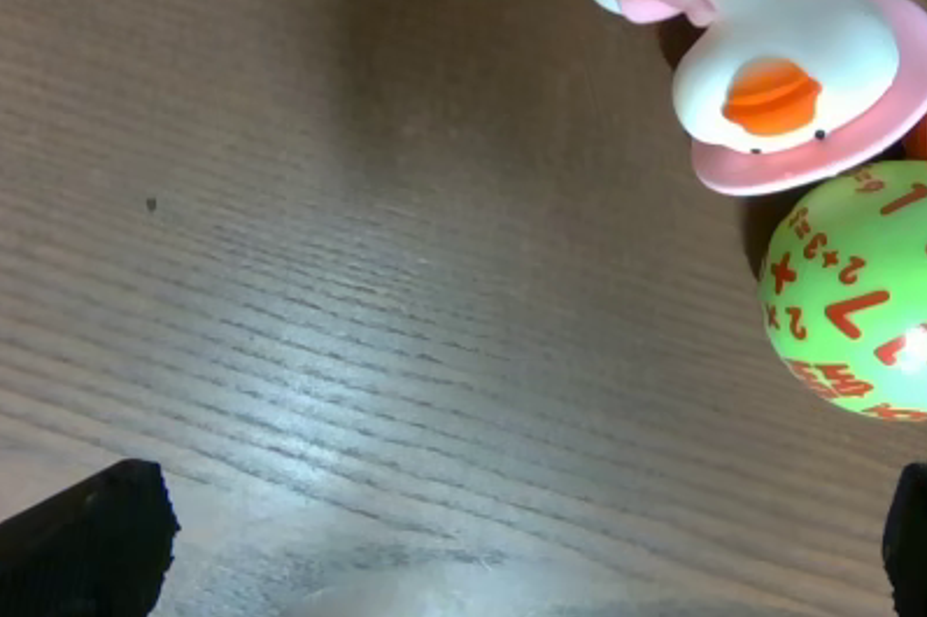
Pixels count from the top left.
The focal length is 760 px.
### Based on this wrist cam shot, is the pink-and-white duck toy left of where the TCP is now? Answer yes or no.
No

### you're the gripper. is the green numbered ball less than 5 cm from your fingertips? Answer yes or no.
No

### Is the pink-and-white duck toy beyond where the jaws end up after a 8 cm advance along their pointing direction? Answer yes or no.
Yes

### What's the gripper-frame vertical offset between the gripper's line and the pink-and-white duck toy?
It's 3.2 cm up.

